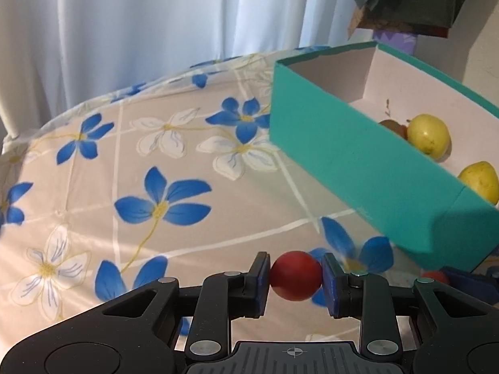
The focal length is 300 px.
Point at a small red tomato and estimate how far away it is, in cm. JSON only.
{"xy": [296, 273], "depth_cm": 14.1}
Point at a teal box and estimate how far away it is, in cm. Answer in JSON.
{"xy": [331, 97], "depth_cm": 26.9}
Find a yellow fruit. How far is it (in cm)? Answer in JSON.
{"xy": [481, 177], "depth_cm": 30.2}
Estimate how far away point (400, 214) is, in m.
0.27
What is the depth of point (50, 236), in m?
0.25
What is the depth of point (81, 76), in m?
0.41
